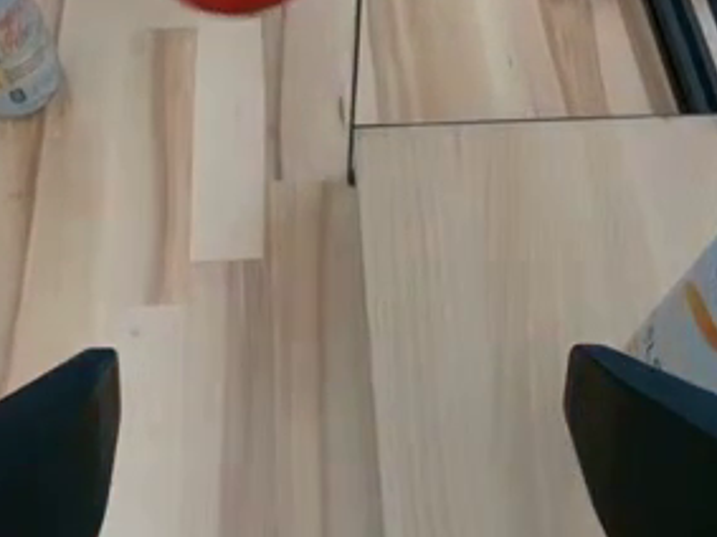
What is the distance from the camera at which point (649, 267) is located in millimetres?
418

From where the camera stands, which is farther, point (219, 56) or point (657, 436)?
point (219, 56)

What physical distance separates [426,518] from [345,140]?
0.767 ft

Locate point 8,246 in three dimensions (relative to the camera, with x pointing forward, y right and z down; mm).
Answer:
(454, -200, -12)

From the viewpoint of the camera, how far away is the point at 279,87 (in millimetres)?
515

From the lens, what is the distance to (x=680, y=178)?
1.446 feet

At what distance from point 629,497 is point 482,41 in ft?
1.570

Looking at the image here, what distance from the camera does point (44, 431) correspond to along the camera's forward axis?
0.079m

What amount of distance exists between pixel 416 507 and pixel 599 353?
27.1cm

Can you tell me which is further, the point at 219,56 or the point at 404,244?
the point at 219,56

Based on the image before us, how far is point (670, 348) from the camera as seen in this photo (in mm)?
275

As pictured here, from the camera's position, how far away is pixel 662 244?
1.390 feet

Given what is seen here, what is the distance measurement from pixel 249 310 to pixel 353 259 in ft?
0.212

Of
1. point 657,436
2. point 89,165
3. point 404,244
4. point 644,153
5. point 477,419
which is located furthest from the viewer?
point 89,165

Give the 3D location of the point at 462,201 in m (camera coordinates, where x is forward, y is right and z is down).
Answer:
(0.429, 0.052, -0.035)

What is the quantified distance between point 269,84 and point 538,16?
18.4 centimetres

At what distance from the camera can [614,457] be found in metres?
0.099

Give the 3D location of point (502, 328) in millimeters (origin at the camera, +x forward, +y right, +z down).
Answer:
(399, 67, 28)

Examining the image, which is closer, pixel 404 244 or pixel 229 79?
pixel 404 244

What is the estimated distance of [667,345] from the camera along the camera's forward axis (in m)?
0.277

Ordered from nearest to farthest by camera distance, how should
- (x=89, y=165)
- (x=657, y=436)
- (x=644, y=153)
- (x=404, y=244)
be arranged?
(x=657, y=436) < (x=404, y=244) < (x=644, y=153) < (x=89, y=165)

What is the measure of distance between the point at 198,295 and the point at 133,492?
0.109m

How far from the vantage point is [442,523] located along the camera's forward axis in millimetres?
358
